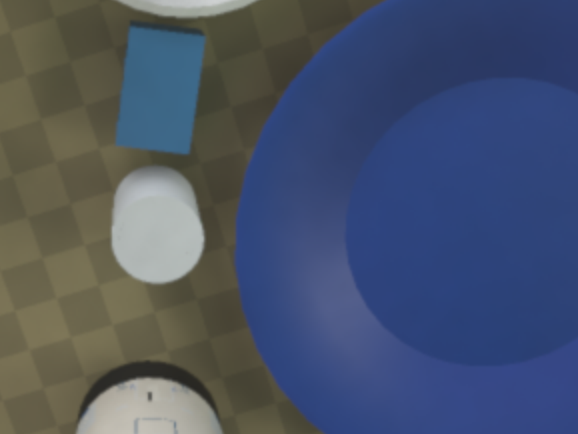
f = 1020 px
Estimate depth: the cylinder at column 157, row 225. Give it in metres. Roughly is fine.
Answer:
0.32 metres
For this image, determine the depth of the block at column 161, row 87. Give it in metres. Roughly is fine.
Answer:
0.32 metres
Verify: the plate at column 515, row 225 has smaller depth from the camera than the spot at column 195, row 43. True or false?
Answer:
False
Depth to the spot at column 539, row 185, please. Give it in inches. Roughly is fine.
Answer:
15 inches
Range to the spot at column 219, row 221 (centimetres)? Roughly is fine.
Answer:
36 centimetres
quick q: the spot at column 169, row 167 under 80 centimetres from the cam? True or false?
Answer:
True
